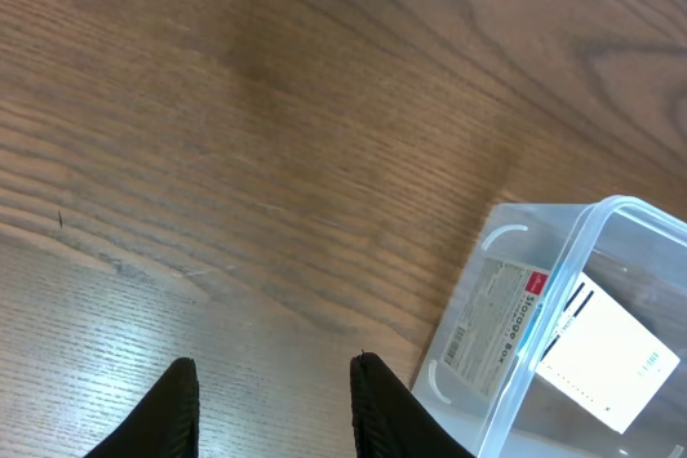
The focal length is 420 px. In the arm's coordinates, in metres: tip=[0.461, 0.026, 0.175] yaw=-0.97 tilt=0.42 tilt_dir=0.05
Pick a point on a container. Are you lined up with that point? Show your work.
Container: at (612, 239)
Spot straight below the gripper: (231, 251)
Gap right in the image ≈ 0.301 m
Gap up in the image ≈ 0.001 m
Image right, in the arm's axes = (cos(yaw), sin(yaw)) = (cos(-0.97), sin(-0.97)) = (0.565, -0.825)
Image up, in the arm's axes = (-sin(yaw), cos(yaw)) = (0.825, 0.565)
Move = gap right · image right + gap up · image up = 0.301 · (0.565, -0.825) + 0.001 · (0.825, 0.565) = (0.171, -0.248) m
Target = tip + move = (0.461, 0.026) + (0.171, -0.248) = (0.632, -0.222) m
Distance to move = √(0.171² + (-0.248)²) = 0.301 m
Lined up (within 0.02 m)? 0.301 ≥ 0.02, so no
